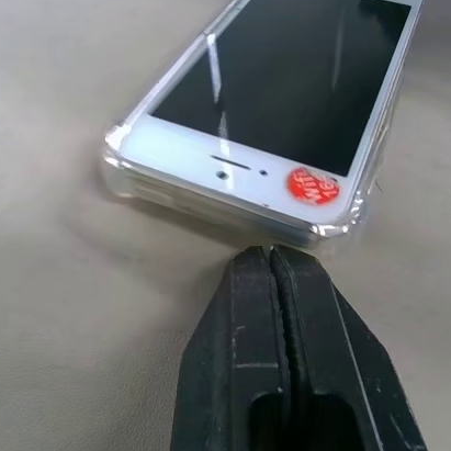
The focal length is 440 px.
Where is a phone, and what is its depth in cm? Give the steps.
Pixel: (262, 126)
Edges: (175, 63), (386, 123)
Apparent size = sqrt((386 - 175)**2 + (123 - 63)**2) = 219 px
Real size ~ 6.1 cm
Depth = focal length * real size / apparent size = 440 * 6.1 / 219 = 12.3 cm
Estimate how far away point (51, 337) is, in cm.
9.1
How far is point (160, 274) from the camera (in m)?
0.101
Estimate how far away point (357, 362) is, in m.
0.061
